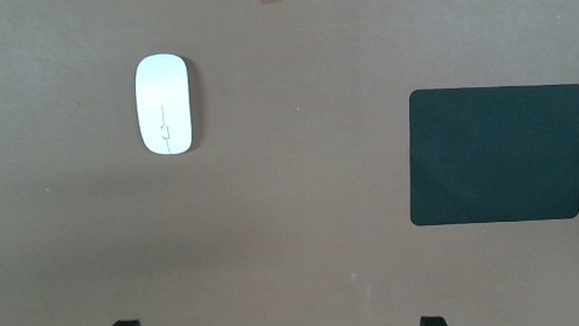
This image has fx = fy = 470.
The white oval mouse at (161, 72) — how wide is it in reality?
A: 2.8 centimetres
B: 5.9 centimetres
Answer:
B
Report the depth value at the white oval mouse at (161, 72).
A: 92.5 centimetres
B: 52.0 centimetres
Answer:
B
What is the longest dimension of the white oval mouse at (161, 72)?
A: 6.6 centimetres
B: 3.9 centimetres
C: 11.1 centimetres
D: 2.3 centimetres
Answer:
C
